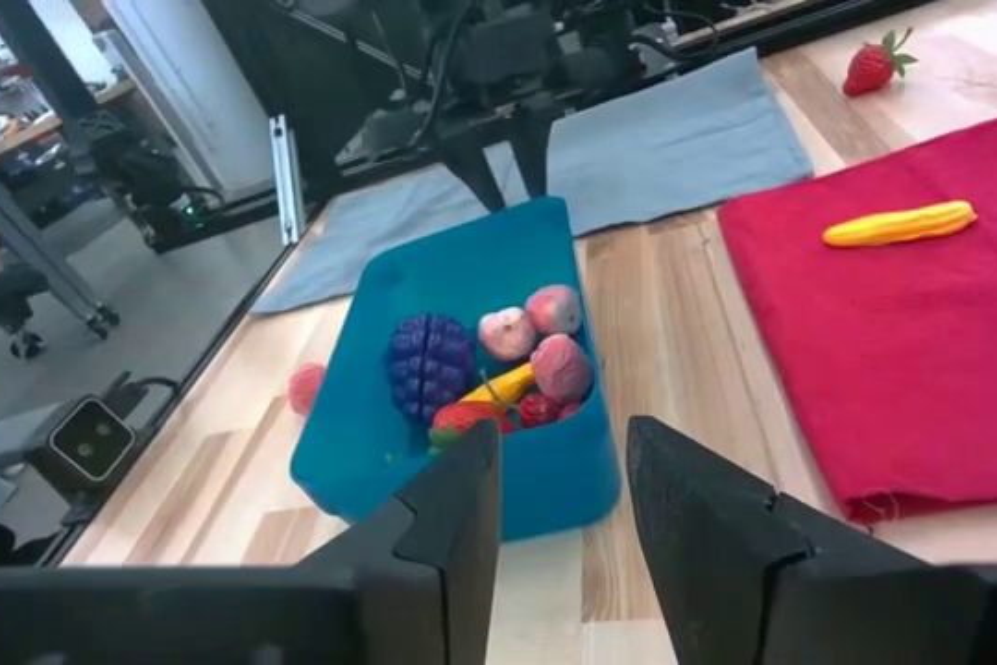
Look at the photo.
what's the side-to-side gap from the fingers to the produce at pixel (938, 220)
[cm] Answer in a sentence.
The lateral shift required before the jaws line up with the produce at pixel (938, 220) is 20.1 cm to the right.
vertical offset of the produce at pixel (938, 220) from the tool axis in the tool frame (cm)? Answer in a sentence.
According to the wrist camera, the produce at pixel (938, 220) sits relative to the claw's center line at 0.6 cm up.
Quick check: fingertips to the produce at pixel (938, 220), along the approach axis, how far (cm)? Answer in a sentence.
Looking down the gripper's axis, the fingertips are behind the produce at pixel (938, 220) by 19.9 cm.
